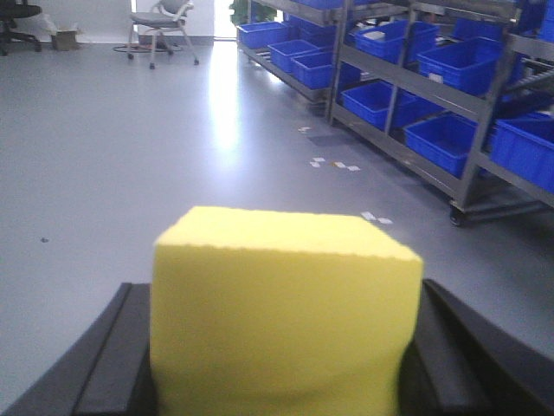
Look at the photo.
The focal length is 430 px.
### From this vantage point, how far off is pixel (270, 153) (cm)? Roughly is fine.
260

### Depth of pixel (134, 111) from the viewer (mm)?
3108

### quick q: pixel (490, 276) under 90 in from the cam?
Yep

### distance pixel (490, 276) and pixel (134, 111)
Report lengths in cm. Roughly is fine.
250

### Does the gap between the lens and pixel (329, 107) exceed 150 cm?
Yep

